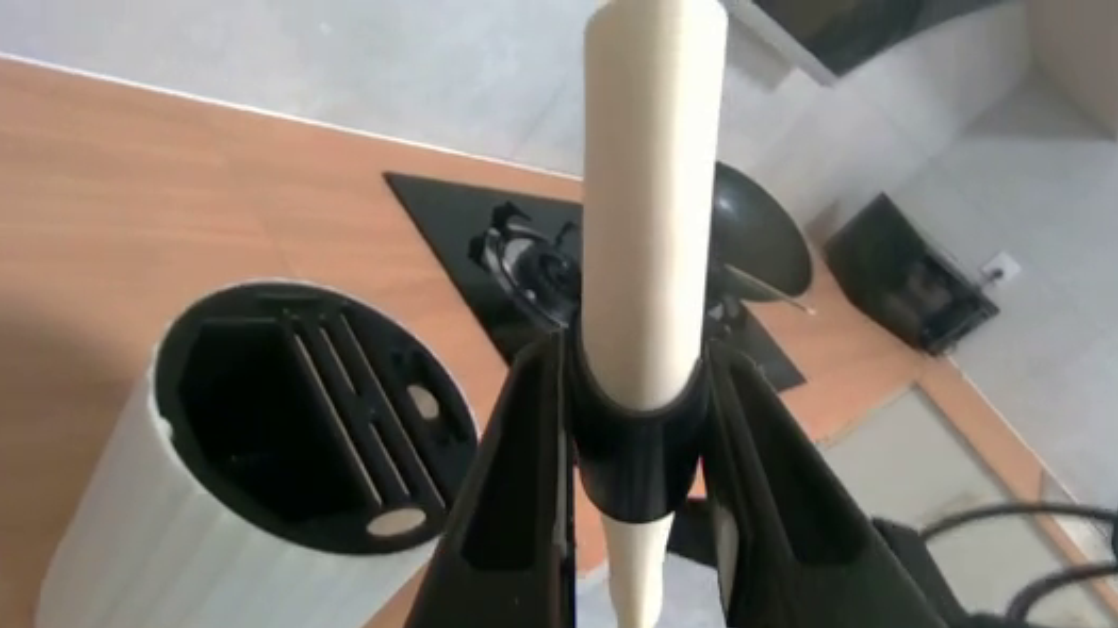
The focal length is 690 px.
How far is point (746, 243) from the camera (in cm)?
107.7
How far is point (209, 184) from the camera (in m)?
0.591
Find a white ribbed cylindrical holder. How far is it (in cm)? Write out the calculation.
Location: (203, 575)
Endpoints: (104, 455), (387, 597)
Size in pixels = √((387 − 104)² + (597 − 455)²) = 317 px
True size ≈ 11.7 cm
Distance = focal length × true size ÷ size in pixels = 690 × 11.7 ÷ 317 = 25.5 cm
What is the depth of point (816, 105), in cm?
122.4
